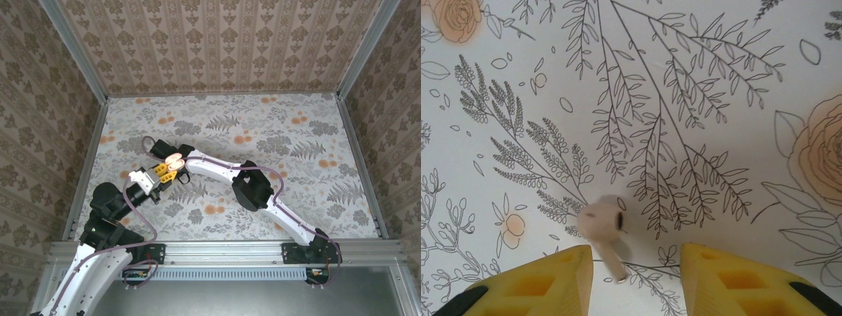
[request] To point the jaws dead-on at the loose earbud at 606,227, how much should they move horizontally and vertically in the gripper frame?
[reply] 1.2 centimetres to the left / 0.4 centimetres up
